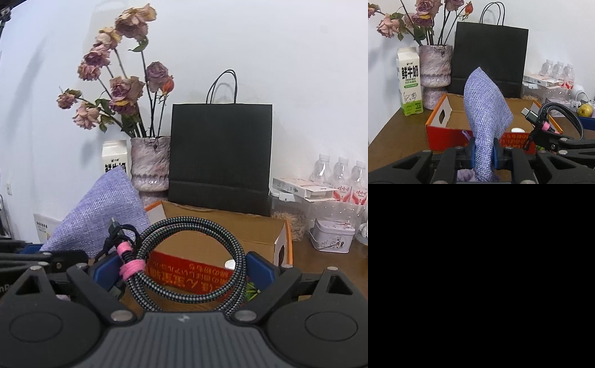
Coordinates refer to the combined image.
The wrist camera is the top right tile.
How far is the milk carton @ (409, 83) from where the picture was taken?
approx. 45.8 cm
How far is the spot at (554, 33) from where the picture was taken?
approx. 59.4 cm
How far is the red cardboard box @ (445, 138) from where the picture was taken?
approx. 31.1 cm
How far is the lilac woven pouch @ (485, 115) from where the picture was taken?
approx. 14.8 cm
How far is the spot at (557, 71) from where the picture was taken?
approx. 63.8 cm
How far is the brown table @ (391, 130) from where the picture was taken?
approx. 38.0 cm
